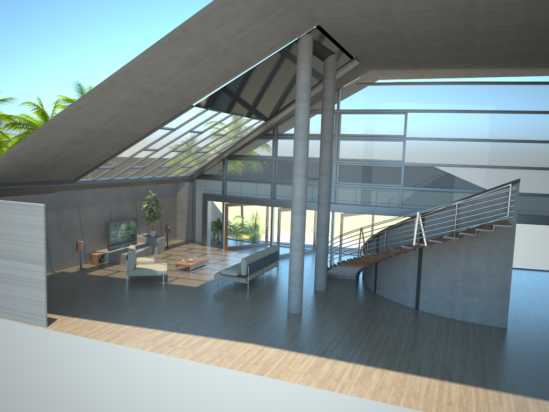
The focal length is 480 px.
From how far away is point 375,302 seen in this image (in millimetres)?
13316

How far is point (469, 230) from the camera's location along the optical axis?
11069mm

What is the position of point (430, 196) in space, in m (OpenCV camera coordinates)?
(5.53, -0.33, 16.89)

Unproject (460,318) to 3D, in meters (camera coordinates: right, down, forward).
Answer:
(4.70, 2.83, 11.98)

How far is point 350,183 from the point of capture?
17.7 metres

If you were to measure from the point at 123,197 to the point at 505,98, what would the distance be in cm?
1421

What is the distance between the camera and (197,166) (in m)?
19.3

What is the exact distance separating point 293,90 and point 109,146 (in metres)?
5.96

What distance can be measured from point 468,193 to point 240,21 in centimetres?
1078

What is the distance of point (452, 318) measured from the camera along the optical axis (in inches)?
477

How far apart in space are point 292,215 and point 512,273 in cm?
1018

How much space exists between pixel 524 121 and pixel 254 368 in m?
12.7

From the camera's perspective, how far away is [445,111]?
16.5 metres

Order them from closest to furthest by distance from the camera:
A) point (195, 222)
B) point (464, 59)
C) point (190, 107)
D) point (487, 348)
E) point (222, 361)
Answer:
point (222, 361), point (487, 348), point (190, 107), point (464, 59), point (195, 222)

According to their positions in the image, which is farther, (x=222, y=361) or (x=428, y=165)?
(x=428, y=165)

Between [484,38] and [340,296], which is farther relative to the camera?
[340,296]

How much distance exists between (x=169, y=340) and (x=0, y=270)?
173 inches

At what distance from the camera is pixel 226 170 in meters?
20.1

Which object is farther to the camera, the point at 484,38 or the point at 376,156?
the point at 376,156

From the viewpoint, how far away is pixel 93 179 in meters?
15.1

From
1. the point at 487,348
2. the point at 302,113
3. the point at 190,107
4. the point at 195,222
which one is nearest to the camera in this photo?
the point at 487,348

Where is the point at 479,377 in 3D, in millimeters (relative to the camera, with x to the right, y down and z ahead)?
(3810, 3191, 8857)

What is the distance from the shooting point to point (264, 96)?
14.5 m
